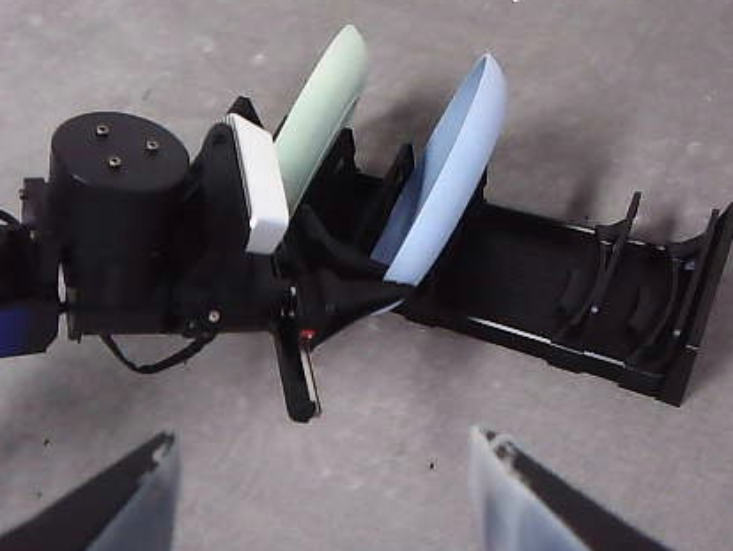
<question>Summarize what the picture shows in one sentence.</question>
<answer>A black robot arm with a gripper reaches over a black rack holding a pale green plate and a light blue plate on a grey surface.</answer>
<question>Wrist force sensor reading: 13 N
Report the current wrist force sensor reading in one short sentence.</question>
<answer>The wrist force sensor reads 13 N.</answer>
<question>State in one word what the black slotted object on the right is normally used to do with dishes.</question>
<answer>Holding</answer>
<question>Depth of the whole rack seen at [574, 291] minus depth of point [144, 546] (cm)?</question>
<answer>48.6cm.</answer>
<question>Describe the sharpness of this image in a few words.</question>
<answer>Slightly soft and grainy</answer>
